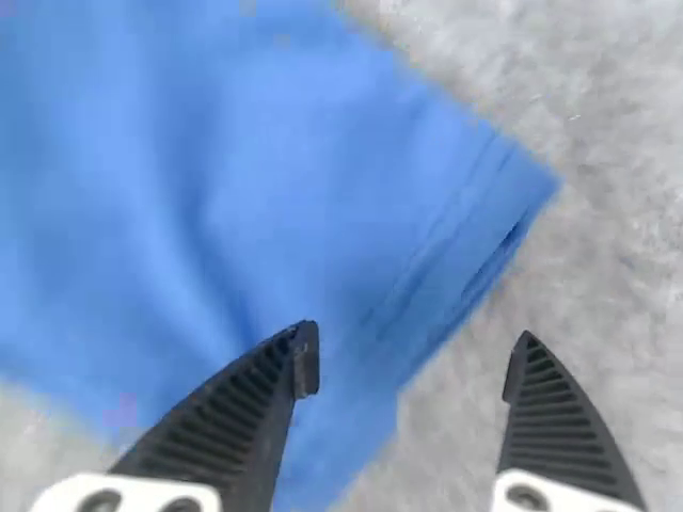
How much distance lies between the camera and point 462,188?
0.173 meters

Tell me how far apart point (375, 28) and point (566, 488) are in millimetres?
141

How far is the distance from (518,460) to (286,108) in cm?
12.4

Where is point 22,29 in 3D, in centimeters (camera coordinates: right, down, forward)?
(-9.9, -6.8, 14.3)

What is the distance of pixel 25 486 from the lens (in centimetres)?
16.7

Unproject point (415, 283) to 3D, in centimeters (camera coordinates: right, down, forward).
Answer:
(2.3, 1.0, 17.6)

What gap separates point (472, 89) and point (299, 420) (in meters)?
0.134

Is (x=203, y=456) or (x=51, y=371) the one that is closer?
(x=203, y=456)

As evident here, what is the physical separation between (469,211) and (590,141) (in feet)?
0.170

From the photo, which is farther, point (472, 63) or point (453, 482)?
point (453, 482)

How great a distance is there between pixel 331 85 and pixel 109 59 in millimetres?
69

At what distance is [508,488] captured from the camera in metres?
0.073

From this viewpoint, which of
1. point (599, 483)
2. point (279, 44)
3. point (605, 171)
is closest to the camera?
point (599, 483)

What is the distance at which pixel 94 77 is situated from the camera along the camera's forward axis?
149 millimetres

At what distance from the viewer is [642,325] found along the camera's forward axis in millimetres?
194

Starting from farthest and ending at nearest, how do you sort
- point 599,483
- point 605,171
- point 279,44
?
point 605,171 → point 279,44 → point 599,483

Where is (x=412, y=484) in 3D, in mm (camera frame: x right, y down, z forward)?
(24, 90, 190)

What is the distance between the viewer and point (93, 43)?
0.483 feet

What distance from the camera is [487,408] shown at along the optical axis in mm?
189

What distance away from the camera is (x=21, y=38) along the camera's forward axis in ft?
0.472

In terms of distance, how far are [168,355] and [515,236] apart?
132 mm

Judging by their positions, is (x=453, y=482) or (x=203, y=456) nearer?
(x=203, y=456)

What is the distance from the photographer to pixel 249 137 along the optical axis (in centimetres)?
15.9
